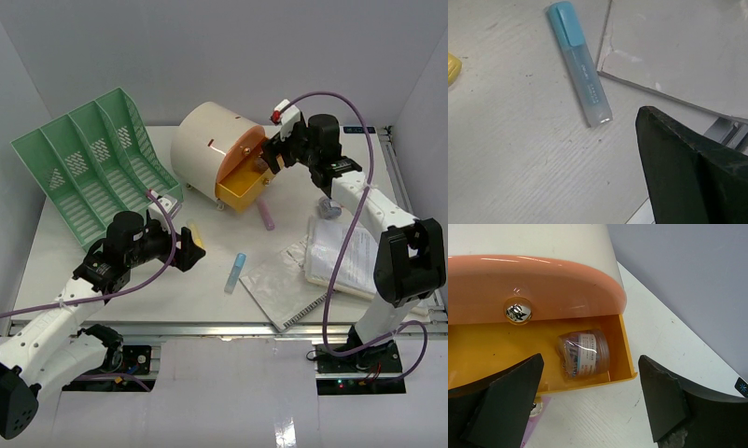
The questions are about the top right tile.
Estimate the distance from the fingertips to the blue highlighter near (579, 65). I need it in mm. 179 mm.
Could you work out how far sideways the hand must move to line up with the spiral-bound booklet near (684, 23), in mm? Right: 145 mm.
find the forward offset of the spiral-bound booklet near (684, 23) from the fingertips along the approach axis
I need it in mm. 196 mm.
